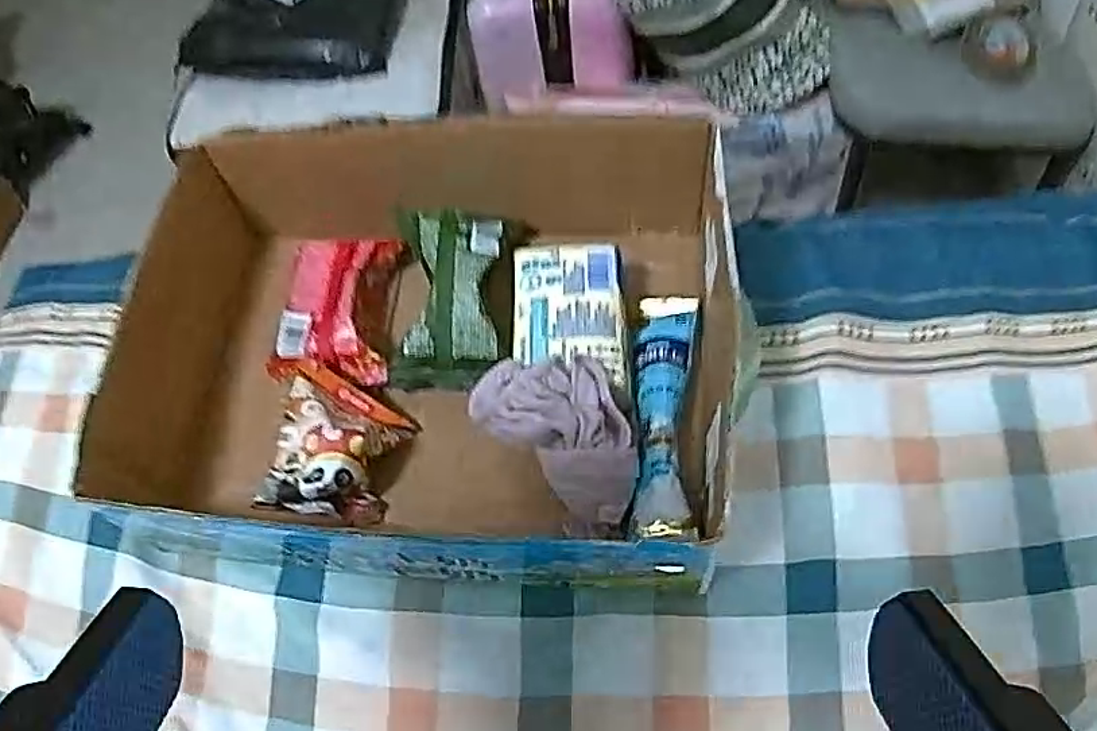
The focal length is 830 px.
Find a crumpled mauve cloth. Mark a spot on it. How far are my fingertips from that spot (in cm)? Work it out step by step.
Where the fingertips would meet: at (527, 586), depth ~ 12.9 cm
Crumpled mauve cloth: at (565, 414), depth ~ 43.0 cm
Forward = object depth - fingertip depth = 43.0 - 12.9 = 30.1 cm
Right of the fingertips ~ 2.2 cm
Down from the fingertips ~ -0.7 cm
Straight-line distance = sqrt(forward**2 + right**2 + down**2) = sqrt(30.1**2 + 2.2**2 + (-0.7)**2) = 30.2 cm
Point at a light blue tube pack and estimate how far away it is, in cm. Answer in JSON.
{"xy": [661, 407], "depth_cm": 46.7}
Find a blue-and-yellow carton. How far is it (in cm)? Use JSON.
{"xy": [565, 300], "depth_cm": 48.8}
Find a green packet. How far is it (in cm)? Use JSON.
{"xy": [445, 306], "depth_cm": 50.8}
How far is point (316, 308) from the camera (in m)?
0.532
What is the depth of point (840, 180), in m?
1.190
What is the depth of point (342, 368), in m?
0.523
